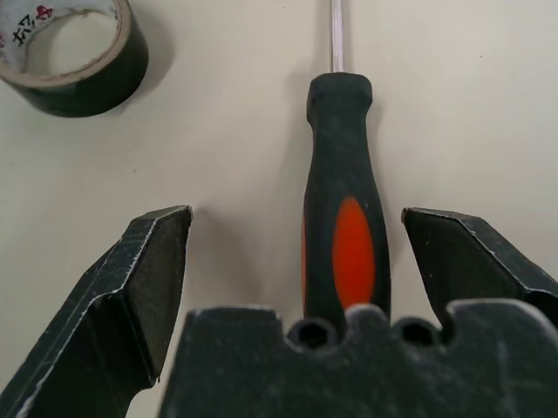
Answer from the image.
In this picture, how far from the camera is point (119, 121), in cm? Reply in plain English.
From the lens, point (119, 121) is about 11.8 centimeters away.
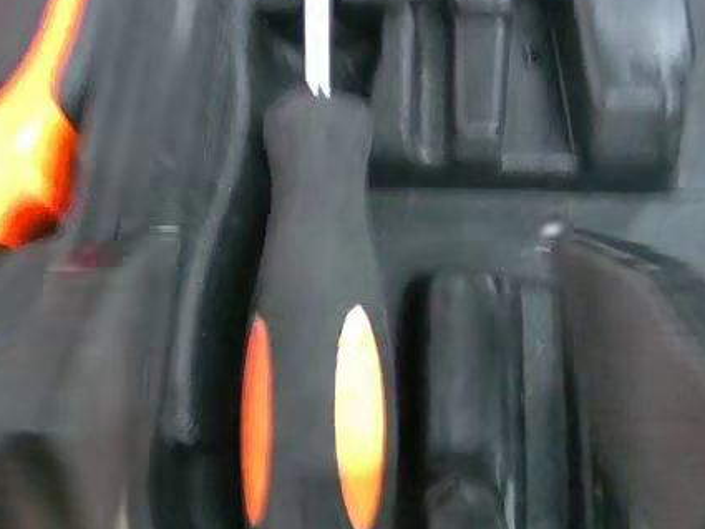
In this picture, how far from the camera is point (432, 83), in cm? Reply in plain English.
From the lens, point (432, 83) is about 12.2 centimeters away.
